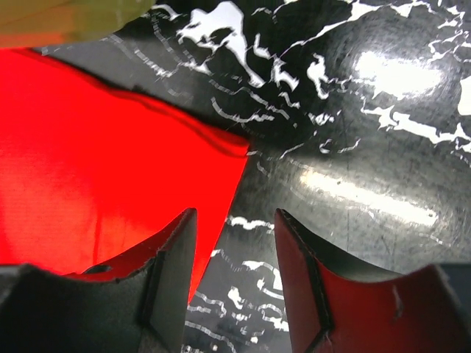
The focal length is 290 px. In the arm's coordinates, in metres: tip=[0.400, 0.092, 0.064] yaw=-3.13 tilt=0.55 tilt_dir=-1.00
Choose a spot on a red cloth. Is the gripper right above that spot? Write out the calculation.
Red cloth: pixel (101, 163)
Going straight down, the gripper lands at: (260, 178)
Gap right in the image ≈ -0.125 m
Gap up in the image ≈ 0.000 m
Image right, in the arm's axes = (cos(yaw), sin(yaw)) = (cos(-3.13), sin(-3.13)) = (-1.000, -0.012)
Image up, in the arm's axes = (-sin(yaw), cos(yaw)) = (0.012, -1.000)
Move = gap right × image right + gap up × image up = -0.125 × (-1.000, -0.012) + 0.000 × (0.012, -1.000) = (0.125, 0.002) m
New position = tip + move = (0.400, 0.092) + (0.125, 0.002) = (0.525, 0.094) m
Length of the move = √(0.125² + 0.002²) = 0.125 m
Lined up (within 0.02 m)? 0.125 ≥ 0.02, so no
